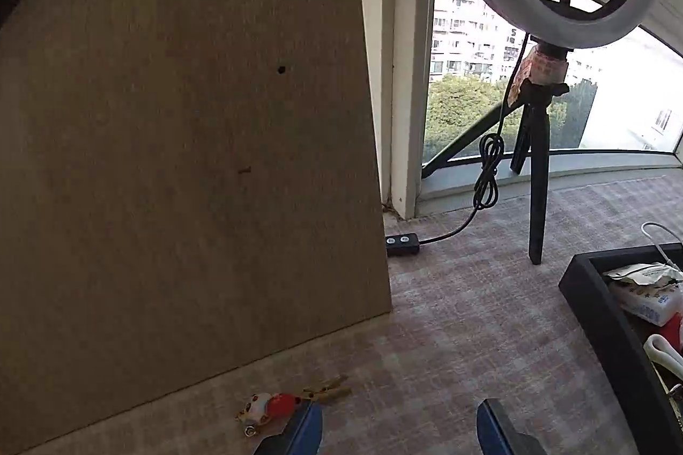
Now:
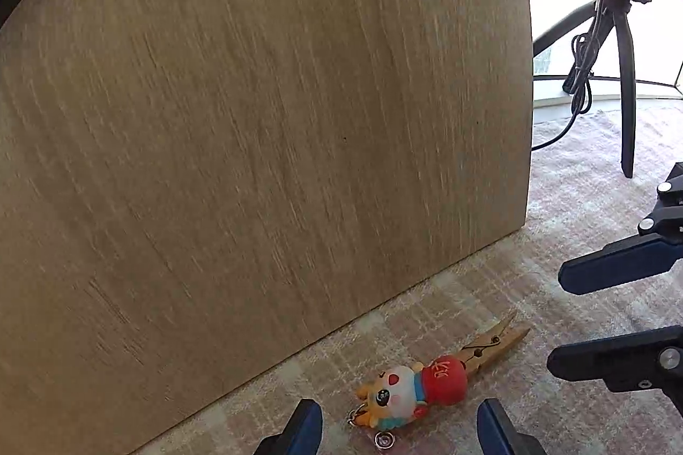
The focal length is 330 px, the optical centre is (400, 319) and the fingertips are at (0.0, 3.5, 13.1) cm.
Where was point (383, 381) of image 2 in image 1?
[251, 398]
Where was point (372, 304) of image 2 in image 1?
[265, 353]
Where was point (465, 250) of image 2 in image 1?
[336, 324]
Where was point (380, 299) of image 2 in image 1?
[270, 351]
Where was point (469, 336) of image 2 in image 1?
[313, 384]
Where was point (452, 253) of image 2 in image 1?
[321, 328]
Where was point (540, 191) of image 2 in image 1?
[425, 279]
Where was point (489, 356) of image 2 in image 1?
[318, 398]
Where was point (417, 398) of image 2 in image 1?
[264, 412]
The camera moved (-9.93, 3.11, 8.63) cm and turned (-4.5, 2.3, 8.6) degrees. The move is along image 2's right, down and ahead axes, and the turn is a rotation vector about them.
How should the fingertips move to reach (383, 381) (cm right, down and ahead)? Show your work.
In image 1: (251, 398)
Lens distortion: too large to triangulate
Estimated depth ~ 12.7 cm
Right of the camera = (x - centre x) * depth / focal length = (383 - 400) * 12.7 / 330 = -0.7 cm
Down from the camera = (y - centre y) * depth / focal length = (381 - 319) * 12.7 / 330 = 2.4 cm
Offset = (right, down, depth) - fingertips = (-0.7, 2.4, 12.7) - (0.0, 3.5, 13.1) = (-0.7, -1.1, -0.4) cm
Is that point where the fingertips would close? maybe
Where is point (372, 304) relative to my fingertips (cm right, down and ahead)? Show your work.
In image 1: (265, 353)
Lens distortion: too large to triangulate
Estimated depth ~ 15.6 cm
Right of the camera = (x - centre x) * depth / focal length = (372 - 400) * 15.6 / 330 = -1.3 cm
Down from the camera = (y - centre y) * depth / focal length = (304 - 319) * 15.6 / 330 = -0.7 cm
Offset = (right, down, depth) - fingertips = (-1.3, -0.7, 15.6) - (0.0, 3.5, 13.1) = (-1.3, -4.2, 2.5) cm
Is that point where the fingertips would close? no
